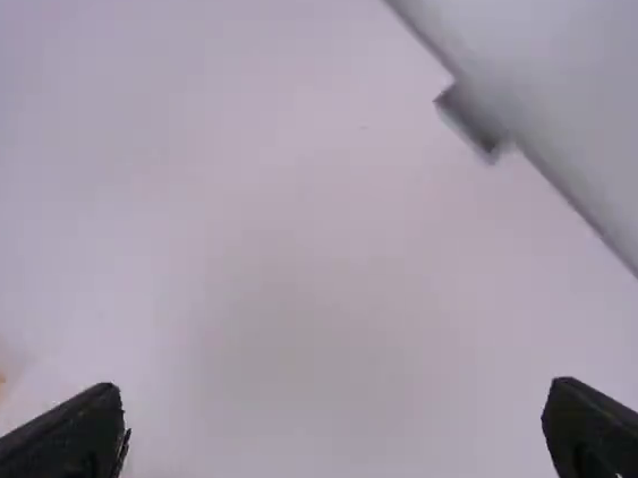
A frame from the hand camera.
[request] Point [311, 399] is how far from the camera? A rough figure will do. Tell me briefly.
[reply] Approximately 11 in.
[request] How much farther from the camera is point [407, 33] than point [396, 376]? A rough figure will do. Tell me briefly.
[reply] by 2 in
[request] Quick one: depth of point [2, 93]? A rough figure will do. Tell me briefly.
[reply] The depth is 11 in.
[request] What's the depth of point [528, 411] in this frame? A rough figure will do. Tell me briefly.
[reply] 12 in.
[request] Pick the farther one: point [53, 253] or point [535, 342]. Tell me briefly.
[reply] My answer is point [535, 342].
[request] Distance of point [535, 342] relative to point [53, 253]? A rough figure will do. Tell me briefly.
[reply] They're about 13 in apart.
